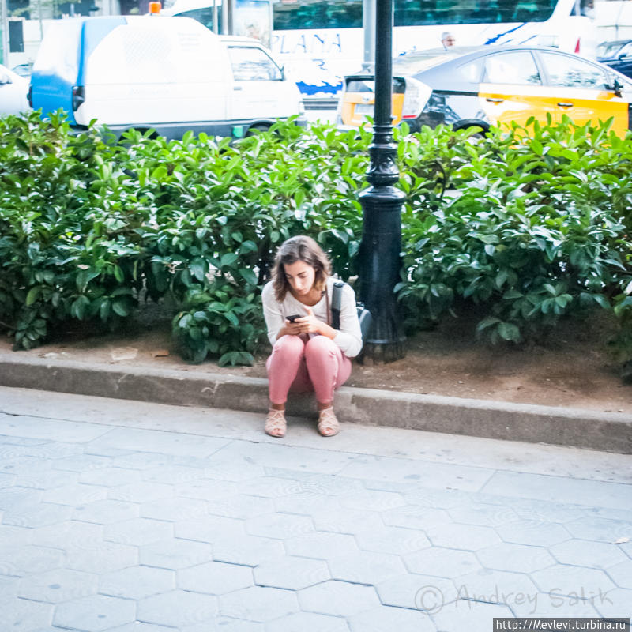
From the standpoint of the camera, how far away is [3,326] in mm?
5871

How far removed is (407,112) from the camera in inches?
442

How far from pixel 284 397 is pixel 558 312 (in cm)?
145

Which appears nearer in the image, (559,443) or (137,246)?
(559,443)

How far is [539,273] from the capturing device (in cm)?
487

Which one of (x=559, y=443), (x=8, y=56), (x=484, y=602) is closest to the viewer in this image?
(x=484, y=602)

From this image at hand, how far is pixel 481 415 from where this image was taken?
4500mm

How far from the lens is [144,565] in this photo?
330cm

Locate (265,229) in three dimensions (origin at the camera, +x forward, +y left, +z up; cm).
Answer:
(531, 29, 50)

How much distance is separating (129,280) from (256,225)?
87 cm

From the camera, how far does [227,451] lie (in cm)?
437

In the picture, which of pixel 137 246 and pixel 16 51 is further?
pixel 16 51

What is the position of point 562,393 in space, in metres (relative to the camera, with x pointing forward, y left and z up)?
(4.71, -1.26, -0.39)

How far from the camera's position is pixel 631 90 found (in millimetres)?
12625

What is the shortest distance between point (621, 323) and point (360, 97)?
7.70 metres

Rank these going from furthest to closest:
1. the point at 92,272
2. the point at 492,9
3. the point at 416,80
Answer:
the point at 492,9 → the point at 416,80 → the point at 92,272

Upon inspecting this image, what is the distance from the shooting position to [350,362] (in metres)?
4.97

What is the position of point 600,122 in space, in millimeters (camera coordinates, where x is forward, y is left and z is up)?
(5812, -1788, 1218)

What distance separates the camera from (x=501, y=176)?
5152 millimetres

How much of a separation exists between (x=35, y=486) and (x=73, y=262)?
70.5 inches

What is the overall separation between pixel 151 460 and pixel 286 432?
71 cm

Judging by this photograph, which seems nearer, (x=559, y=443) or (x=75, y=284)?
(x=559, y=443)

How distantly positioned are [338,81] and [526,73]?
34.3ft
